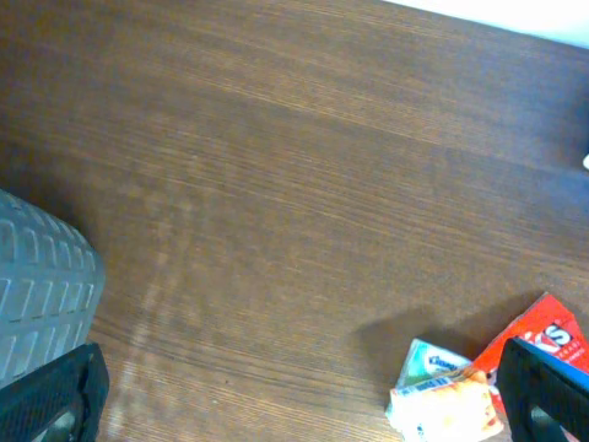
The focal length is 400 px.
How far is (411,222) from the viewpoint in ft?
1.286

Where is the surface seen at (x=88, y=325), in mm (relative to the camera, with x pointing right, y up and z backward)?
(-192, -98, -377)

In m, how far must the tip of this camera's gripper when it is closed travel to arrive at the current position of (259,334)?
0.291

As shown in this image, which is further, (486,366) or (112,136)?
(112,136)

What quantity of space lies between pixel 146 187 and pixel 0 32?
0.251 m

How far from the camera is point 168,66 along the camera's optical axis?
1.420ft

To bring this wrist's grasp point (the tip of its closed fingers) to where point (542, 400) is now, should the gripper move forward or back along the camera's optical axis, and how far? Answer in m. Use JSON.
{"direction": "back", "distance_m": 0.021}

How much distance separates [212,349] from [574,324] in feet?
1.097

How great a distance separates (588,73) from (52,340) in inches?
22.31

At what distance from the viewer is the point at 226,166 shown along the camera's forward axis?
40.9 cm

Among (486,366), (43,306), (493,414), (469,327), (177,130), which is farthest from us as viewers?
(177,130)

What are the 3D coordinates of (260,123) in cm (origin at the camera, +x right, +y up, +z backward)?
(-3.5, 10.2, -41.7)

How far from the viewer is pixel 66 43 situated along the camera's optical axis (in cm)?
44.2

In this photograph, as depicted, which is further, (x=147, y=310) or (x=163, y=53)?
(x=163, y=53)

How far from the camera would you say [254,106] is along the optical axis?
1.382 feet

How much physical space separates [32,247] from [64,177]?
18.6 cm

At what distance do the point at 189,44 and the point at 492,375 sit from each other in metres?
0.444

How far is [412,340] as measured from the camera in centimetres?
37.0

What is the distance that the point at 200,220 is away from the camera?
0.398m

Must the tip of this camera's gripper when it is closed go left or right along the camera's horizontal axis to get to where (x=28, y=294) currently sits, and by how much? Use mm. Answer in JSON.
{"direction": "left", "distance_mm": 168}

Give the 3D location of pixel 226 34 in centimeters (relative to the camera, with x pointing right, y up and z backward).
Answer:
(-7.5, 20.4, -43.9)

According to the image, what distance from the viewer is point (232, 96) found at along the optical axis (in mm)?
424

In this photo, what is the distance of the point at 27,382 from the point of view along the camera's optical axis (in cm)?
7.6

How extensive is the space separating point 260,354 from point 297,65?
0.980ft

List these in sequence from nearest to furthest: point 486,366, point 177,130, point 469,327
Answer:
point 486,366 → point 469,327 → point 177,130

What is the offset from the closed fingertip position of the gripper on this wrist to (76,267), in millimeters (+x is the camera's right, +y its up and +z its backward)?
(-171, -2, -217)

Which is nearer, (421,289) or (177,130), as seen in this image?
(421,289)
